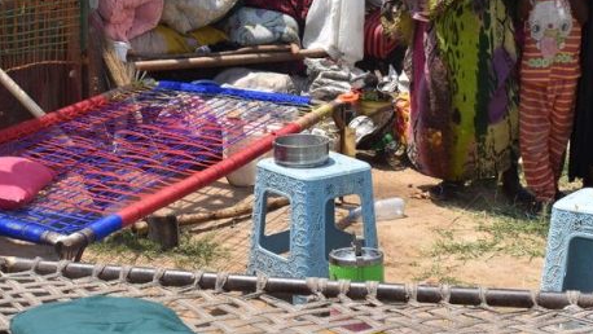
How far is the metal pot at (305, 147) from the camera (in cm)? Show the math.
Edge pixels: (273, 150), (330, 150)
Actual size ≈ 20.3 cm
Apparent size = 330 - 273 = 57 px
Focal length ≈ 1160 px
Distance from the camera = focal length * actual size / apparent size = 1160 * 20.3 / 57 = 413.1 cm
